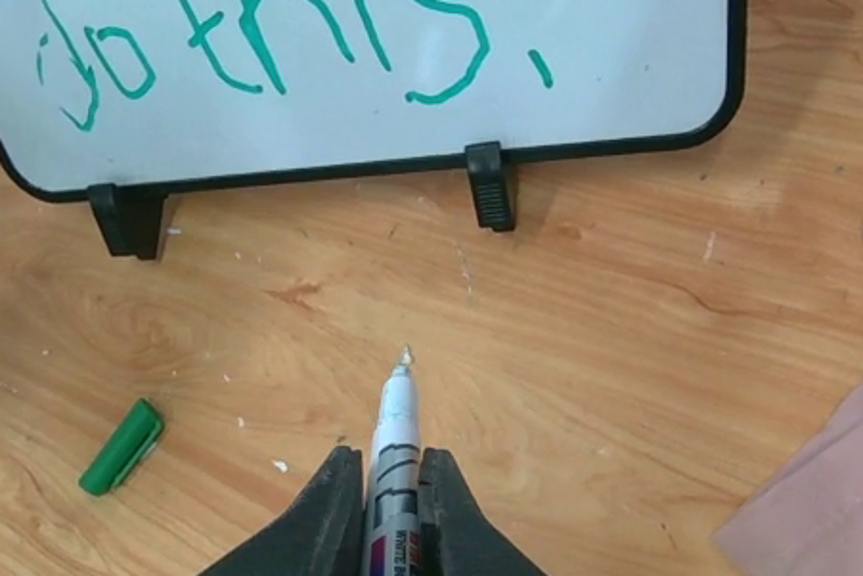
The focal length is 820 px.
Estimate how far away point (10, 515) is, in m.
0.343
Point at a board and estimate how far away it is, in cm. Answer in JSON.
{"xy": [242, 43], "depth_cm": 29.5}
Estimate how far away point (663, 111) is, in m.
0.276
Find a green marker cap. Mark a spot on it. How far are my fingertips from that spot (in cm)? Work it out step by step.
Where the fingertips would meet: pixel (396, 467), depth ≈ 14.9 cm
Green marker cap: pixel (129, 444), depth ≈ 32.7 cm
Forward = object depth − fingertip depth = 32.7 − 14.9 = 17.8 cm
Right of the fingertips ≈ -11.4 cm
Down from the fingertips ≈ 1.5 cm
Total distance = √(forward² + right² + down²) = √(17.8² + (-11.4)² + 1.5²) = 21.2 cm
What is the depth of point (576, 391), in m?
0.290
